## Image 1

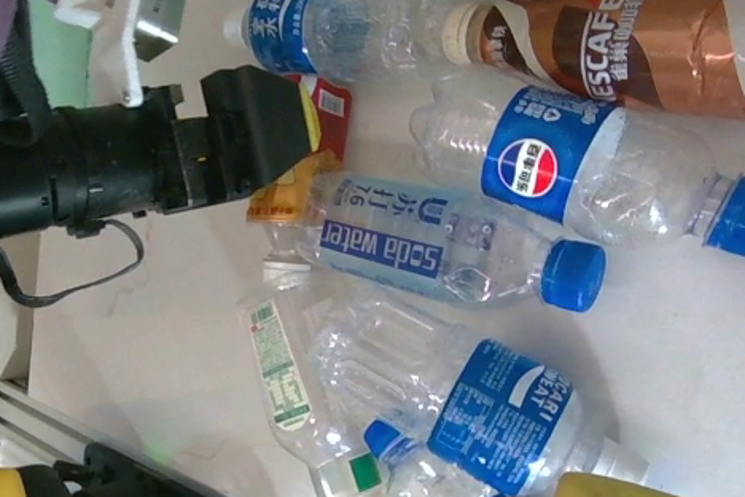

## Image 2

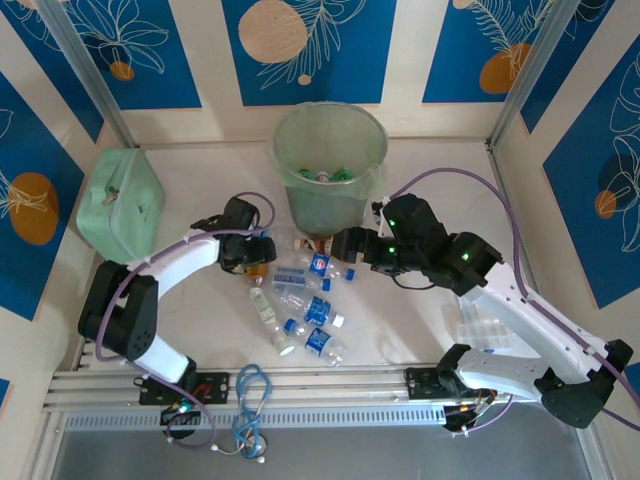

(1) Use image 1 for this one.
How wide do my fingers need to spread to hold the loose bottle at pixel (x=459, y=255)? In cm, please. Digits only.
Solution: 5.4
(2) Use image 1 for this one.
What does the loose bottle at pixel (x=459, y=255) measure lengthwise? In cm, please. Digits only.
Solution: 15.5
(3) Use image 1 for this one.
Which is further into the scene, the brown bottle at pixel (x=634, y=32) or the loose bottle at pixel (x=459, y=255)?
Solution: loose bottle
